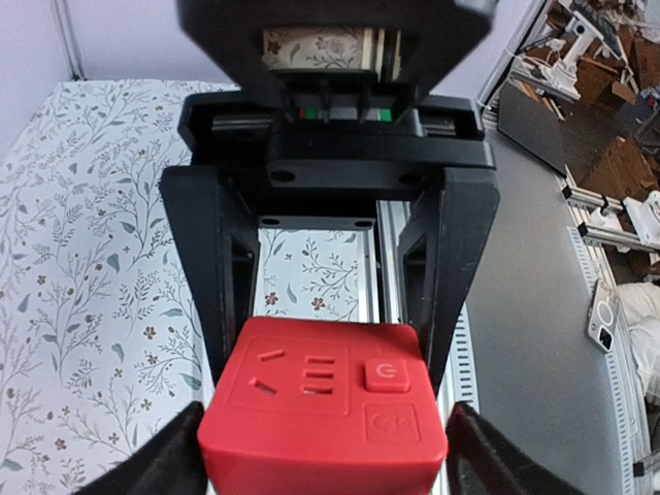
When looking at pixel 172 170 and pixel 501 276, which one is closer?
pixel 172 170

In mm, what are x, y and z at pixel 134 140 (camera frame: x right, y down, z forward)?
(-351, -185, 559)

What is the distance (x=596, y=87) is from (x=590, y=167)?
4.374ft

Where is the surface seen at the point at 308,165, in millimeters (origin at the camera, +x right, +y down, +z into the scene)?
(-5, -22, 97)

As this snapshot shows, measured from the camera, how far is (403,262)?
0.133 metres

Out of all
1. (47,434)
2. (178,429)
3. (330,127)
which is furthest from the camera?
(47,434)

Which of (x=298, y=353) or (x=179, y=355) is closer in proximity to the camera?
(x=298, y=353)

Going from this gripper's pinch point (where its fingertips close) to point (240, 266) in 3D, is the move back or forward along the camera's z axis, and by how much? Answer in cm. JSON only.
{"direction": "forward", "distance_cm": 4.2}

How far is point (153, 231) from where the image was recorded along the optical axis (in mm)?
476

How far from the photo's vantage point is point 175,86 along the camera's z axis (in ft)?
2.158

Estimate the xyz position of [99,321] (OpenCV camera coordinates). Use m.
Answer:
(-0.301, 0.105, 0.392)

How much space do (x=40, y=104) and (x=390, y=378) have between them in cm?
88.6

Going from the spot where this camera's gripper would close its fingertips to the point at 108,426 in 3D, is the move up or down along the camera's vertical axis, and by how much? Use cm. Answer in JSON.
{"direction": "down", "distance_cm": 16.9}

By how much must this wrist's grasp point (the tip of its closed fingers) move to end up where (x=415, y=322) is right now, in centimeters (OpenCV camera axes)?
(3.1, -2.4, 2.9)

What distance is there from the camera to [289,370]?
9.1cm

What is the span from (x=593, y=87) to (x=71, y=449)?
4.268m

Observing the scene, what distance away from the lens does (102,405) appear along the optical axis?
0.339 metres

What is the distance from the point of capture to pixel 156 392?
0.366 meters

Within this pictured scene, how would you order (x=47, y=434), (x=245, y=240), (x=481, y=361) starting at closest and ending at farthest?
(x=245, y=240) < (x=47, y=434) < (x=481, y=361)

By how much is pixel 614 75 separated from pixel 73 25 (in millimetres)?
4195

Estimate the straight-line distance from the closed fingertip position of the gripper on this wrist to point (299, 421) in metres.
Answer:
0.022

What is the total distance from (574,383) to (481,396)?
0.693ft

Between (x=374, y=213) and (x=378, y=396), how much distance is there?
7.7 cm

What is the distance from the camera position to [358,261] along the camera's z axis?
51.8cm

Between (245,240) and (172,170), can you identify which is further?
(245,240)

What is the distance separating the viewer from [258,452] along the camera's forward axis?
6.6 cm

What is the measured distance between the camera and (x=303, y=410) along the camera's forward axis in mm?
78
